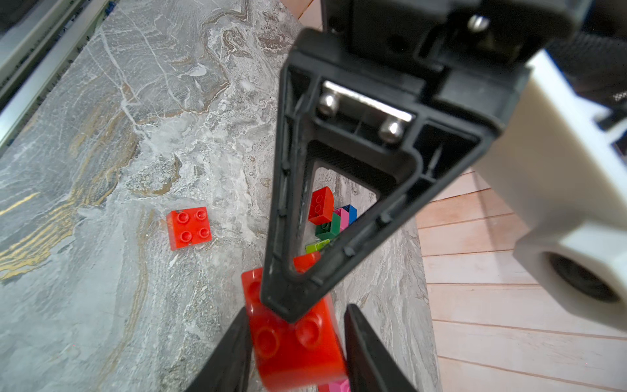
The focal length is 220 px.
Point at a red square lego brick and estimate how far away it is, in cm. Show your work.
Position in the image: (188, 222)
Endpoints: (185, 209), (191, 244)
Apparent span = sqrt((191 - 185)^2 + (244 - 209)^2) = 36 px
Actual span ≈ 3.1 cm
Depth = focal length * actual span / apparent span = 220 * 3.1 / 36 = 18.9 cm
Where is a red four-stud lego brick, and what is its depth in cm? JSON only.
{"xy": [299, 358], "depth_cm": 8.2}
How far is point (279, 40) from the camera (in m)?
0.406
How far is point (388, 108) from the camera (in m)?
0.066
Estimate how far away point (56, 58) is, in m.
0.185
